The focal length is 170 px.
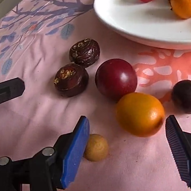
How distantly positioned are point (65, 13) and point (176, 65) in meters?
0.249

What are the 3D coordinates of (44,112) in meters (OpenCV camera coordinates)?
(-0.060, 0.020, 0.187)

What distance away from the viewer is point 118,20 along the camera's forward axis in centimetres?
21.9

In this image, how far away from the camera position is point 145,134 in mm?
119

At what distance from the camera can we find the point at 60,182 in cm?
7.2

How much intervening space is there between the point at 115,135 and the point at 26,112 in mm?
117

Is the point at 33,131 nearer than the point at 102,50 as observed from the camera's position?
Yes

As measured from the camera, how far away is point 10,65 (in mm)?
270

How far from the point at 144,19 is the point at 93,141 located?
178 mm

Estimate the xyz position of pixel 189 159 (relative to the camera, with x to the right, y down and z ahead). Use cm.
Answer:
(4.4, 3.3, 6.7)

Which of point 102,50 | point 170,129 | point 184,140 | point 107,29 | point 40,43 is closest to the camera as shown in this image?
point 184,140

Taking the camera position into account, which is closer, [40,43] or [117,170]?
[117,170]

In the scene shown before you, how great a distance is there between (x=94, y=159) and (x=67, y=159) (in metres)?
0.053

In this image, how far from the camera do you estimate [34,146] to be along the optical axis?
0.541ft

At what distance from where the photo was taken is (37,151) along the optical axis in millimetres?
162

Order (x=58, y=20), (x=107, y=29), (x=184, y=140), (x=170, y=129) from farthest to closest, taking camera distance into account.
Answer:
(x=58, y=20) > (x=107, y=29) > (x=170, y=129) > (x=184, y=140)

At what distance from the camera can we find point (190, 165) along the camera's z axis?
6.5cm

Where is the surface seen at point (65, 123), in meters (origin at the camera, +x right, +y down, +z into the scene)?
(-0.032, 0.029, 0.170)

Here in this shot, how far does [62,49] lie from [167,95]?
167mm

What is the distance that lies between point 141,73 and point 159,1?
147 mm

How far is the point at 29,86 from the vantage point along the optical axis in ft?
0.722

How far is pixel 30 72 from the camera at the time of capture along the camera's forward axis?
0.780 ft
